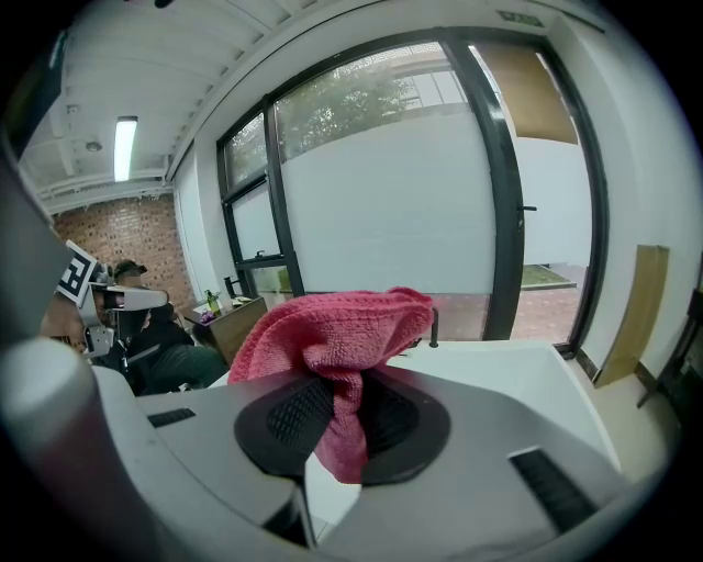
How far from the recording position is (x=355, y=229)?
1.144m

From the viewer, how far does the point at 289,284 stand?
157.2 centimetres

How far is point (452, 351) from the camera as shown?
1.989 feet

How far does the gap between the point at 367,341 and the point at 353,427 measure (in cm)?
6.7

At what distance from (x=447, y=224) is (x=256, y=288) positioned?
2.020m

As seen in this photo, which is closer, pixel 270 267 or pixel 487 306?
pixel 487 306

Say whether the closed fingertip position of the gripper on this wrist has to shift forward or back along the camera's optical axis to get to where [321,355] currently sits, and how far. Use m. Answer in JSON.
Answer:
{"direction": "back", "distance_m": 0.023}

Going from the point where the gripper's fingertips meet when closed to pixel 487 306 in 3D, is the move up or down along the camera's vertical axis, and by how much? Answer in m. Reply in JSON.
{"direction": "down", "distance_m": 0.133}

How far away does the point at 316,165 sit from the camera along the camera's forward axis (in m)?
1.090

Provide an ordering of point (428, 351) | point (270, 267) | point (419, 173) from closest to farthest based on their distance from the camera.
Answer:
point (428, 351) → point (419, 173) → point (270, 267)

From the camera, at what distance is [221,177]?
1.441 m

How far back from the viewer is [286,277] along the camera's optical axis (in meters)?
1.555

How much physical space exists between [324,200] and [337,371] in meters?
1.268

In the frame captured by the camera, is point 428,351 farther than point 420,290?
No

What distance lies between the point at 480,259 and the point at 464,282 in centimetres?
18.2

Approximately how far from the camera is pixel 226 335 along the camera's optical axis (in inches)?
34.74

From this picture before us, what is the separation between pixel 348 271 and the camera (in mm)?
1268

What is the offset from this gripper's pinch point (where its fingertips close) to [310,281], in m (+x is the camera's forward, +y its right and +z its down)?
(1.346, -0.358, -0.039)

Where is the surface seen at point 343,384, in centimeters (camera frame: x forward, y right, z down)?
(8.6, -0.5, 6.0)

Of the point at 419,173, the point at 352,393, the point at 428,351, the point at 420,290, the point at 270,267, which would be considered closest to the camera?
the point at 352,393

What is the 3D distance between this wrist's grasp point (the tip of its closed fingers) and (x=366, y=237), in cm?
108.8

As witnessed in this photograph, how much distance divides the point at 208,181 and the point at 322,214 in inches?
60.28

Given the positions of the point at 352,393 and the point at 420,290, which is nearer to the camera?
the point at 352,393

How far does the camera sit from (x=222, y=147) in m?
1.340

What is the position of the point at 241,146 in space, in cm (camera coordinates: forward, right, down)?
(127.7, -116.4, -141.3)

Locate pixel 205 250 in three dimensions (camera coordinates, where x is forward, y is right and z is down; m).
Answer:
(1.486, -1.614, -0.325)

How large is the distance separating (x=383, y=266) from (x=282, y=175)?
114.7 cm
